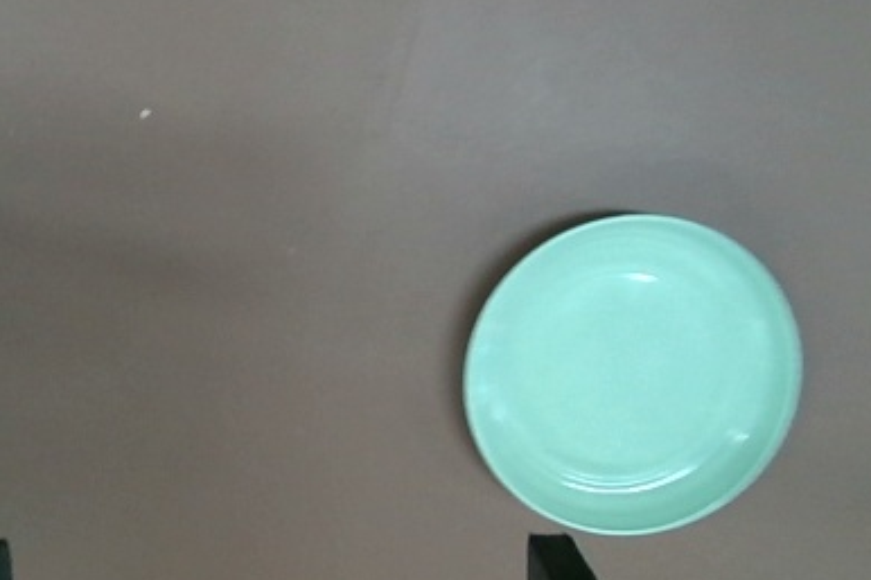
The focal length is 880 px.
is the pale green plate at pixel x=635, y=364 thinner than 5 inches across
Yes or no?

No.

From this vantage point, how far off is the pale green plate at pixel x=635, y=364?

Roughly 21.0 inches.

